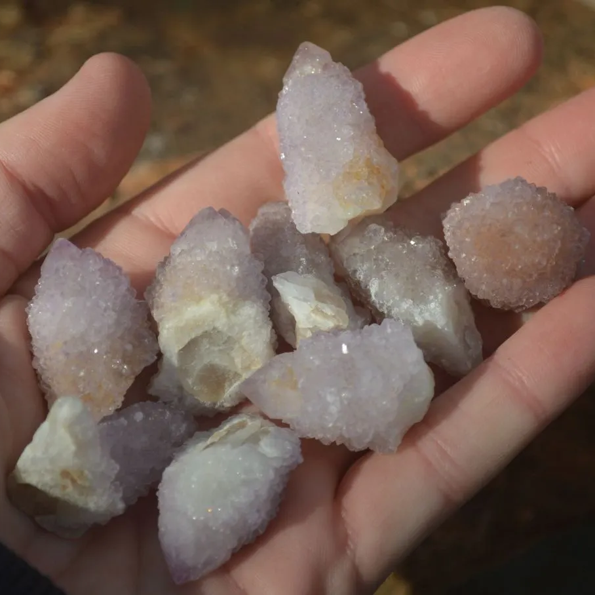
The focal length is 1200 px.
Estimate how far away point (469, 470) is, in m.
0.190
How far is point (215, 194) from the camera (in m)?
0.230
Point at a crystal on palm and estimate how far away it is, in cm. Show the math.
Location: (210, 315)
Edge pixels: (203, 411), (217, 211)
Apparent size = √((217 - 203)² + (411 - 211)²) = 200 px
Actual size ≈ 3.3 cm
Distance from the camera = focal length × actual size / apparent size = 1200 × 3.3 / 200 = 19.8 cm
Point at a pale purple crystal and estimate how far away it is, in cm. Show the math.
Location: (347, 387)
Edge pixels: (245, 393), (433, 380)
Apparent size = √((433 - 245)² + (393 - 380)²) = 188 px
Actual size ≈ 3.0 cm
Distance from the camera = focal length × actual size / apparent size = 1200 × 3.0 / 188 = 19.1 cm
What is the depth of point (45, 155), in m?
0.205
